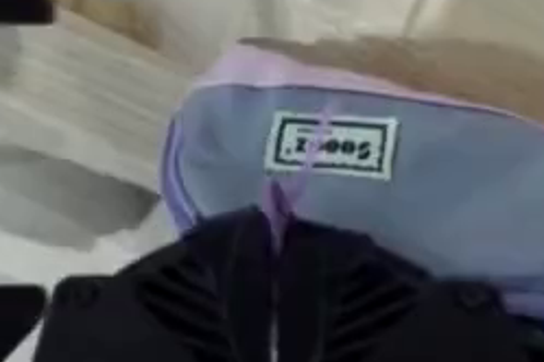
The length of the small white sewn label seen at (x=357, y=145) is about 0.039 meters.
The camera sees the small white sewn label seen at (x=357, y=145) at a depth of 0.247 meters.
